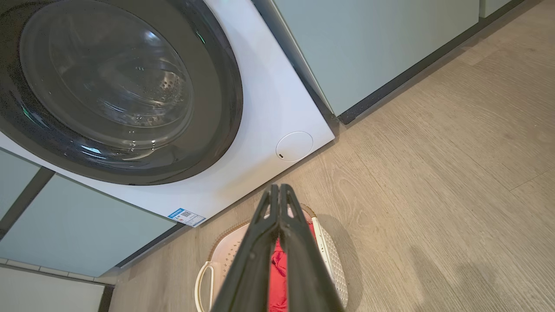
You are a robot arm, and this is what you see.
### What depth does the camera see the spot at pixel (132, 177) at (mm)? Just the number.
542

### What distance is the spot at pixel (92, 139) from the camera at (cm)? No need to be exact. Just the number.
48

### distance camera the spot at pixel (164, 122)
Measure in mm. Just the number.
507

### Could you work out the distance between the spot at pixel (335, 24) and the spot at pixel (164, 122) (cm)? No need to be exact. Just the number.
44

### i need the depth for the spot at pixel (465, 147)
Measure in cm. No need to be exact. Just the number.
46

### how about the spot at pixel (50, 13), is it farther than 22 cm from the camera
yes

